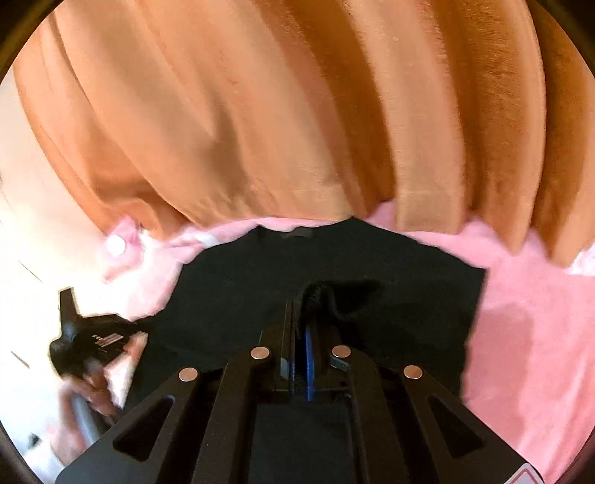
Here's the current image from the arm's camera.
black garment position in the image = x=335, y=268
